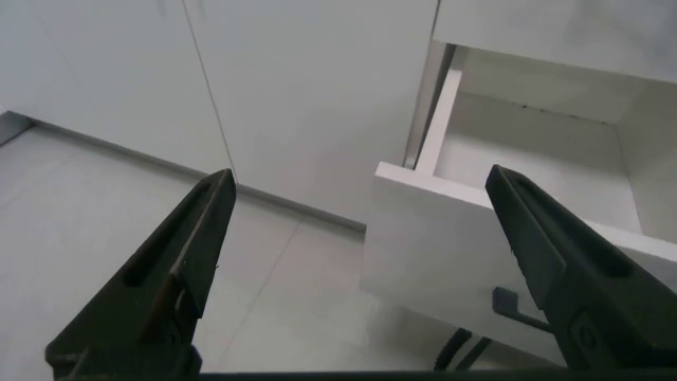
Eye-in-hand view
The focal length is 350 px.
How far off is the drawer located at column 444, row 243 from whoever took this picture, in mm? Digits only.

315

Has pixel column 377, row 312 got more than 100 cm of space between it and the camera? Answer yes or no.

no

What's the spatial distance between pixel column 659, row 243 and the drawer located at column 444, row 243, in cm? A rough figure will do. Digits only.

15

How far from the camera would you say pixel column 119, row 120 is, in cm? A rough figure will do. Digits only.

80

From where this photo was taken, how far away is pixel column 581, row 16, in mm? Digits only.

342

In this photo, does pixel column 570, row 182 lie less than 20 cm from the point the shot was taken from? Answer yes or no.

no

